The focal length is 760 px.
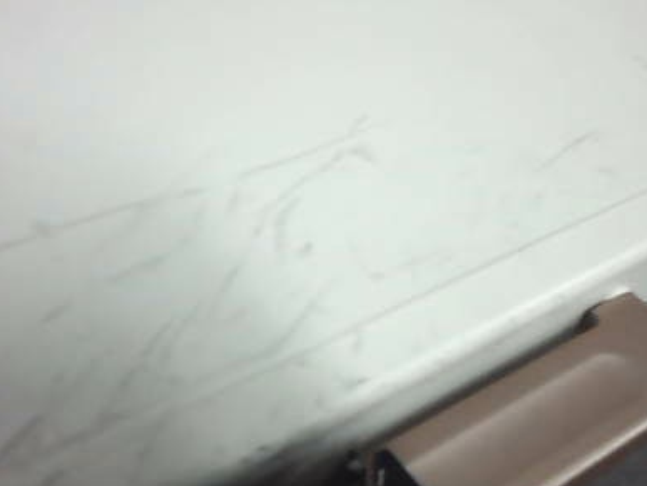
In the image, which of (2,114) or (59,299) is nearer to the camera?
(59,299)

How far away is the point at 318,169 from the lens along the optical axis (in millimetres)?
158

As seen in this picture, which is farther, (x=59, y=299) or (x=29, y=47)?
(x=29, y=47)

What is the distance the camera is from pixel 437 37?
19.1 centimetres

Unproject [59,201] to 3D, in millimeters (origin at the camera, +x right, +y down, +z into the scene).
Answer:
(-49, -8, 147)

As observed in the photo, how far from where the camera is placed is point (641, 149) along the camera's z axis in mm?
170

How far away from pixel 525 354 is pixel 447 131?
53 mm

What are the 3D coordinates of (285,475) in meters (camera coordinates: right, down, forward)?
(-0.006, 0.039, 0.124)

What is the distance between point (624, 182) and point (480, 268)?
0.044 m

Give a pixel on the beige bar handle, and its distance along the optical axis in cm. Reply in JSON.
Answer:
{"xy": [559, 433], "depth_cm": 13.6}

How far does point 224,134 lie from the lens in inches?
6.39

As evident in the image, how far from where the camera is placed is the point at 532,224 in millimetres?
153

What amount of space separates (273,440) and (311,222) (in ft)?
0.150

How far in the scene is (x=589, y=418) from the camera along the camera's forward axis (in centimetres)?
13.8

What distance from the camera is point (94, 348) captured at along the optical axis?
12.7cm

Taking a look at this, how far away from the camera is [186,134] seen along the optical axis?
0.529 feet

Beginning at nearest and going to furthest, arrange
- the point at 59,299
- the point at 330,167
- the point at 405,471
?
the point at 405,471 → the point at 59,299 → the point at 330,167

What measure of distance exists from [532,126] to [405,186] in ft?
0.123
